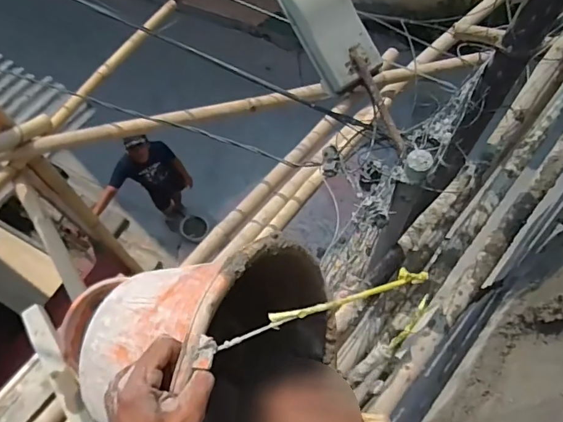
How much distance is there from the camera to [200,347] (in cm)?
37.1

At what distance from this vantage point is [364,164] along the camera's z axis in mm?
1146

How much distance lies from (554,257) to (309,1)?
41.00 inches

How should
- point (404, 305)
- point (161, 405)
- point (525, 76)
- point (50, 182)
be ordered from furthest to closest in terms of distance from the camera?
point (50, 182)
point (525, 76)
point (404, 305)
point (161, 405)

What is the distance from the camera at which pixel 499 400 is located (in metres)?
1.11

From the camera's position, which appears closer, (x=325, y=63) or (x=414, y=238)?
(x=325, y=63)

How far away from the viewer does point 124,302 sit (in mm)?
493

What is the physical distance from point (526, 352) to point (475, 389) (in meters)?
0.17

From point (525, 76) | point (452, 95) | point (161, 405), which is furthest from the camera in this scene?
point (525, 76)

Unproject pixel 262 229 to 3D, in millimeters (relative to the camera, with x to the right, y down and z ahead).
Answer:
(-61, 57, 1467)

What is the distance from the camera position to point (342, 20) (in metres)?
1.02

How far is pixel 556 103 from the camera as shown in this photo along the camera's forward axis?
5.057 ft

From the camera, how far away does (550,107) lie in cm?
152.9

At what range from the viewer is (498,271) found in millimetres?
1896

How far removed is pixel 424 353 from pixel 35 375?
41.46 inches

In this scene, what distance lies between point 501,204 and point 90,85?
4.697 ft

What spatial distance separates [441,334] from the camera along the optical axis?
1.29m

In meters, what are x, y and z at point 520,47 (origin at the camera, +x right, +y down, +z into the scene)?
(0.581, -0.399, 1.138)

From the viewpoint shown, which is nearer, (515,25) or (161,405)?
(161,405)

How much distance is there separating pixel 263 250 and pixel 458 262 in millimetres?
1089

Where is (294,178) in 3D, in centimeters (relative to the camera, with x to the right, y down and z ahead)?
(4.3, -11.0, 155.7)

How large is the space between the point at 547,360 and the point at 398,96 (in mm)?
1021

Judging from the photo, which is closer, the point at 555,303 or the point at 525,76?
the point at 555,303
